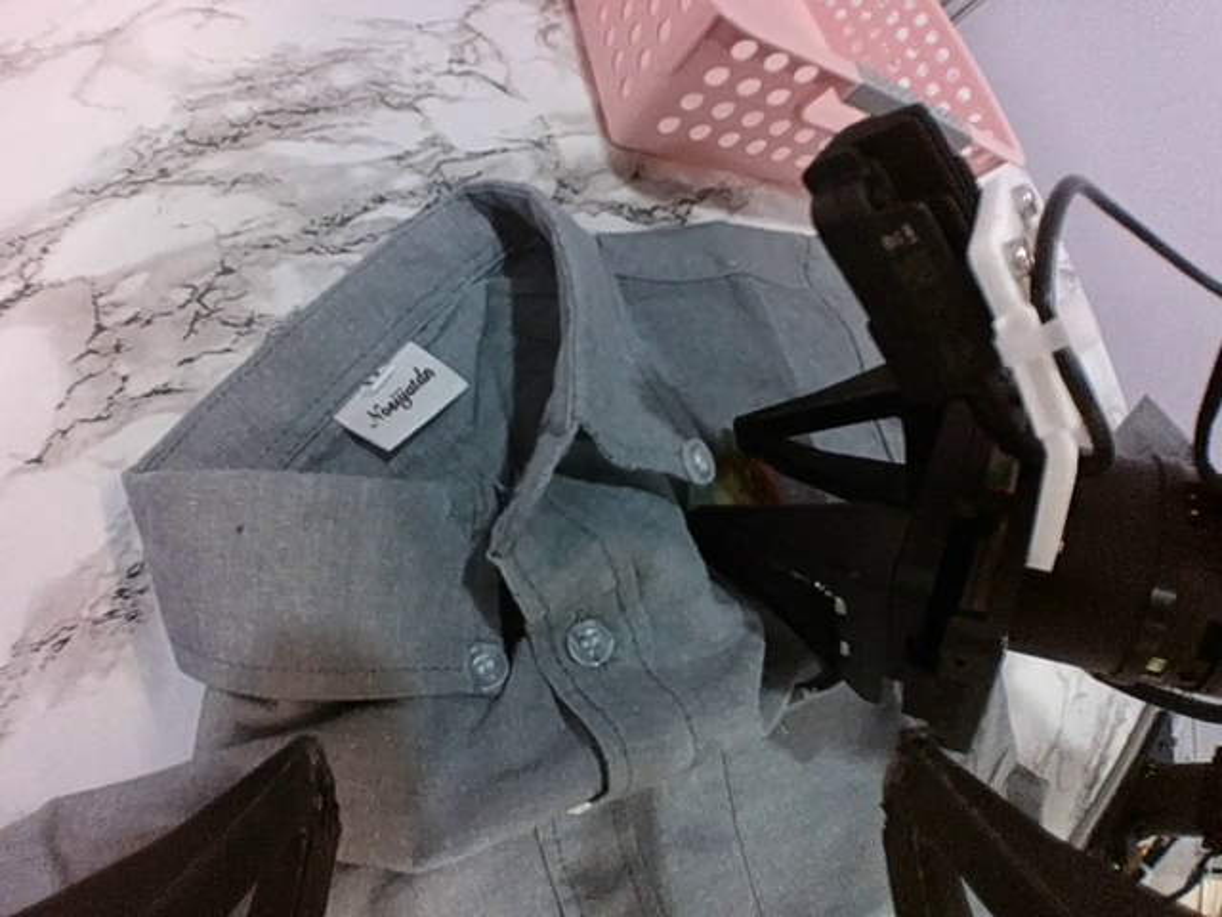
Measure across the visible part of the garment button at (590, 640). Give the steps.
Physical span ≈ 1.1 cm
Edges: (590, 619), (590, 667)
Span in pixels = 667 - 619 = 48 px
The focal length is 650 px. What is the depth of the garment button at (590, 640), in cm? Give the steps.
Distance = focal length · physical span / span in pixels = 650 · 1.1 / 48 = 14.9 cm
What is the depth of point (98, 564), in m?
0.129
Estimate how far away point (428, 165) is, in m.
0.202
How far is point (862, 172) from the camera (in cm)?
9.6
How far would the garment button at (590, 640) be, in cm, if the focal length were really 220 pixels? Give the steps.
Distance = focal length · physical span / span in pixels = 220 · 1.1 / 48 = 5.0 cm
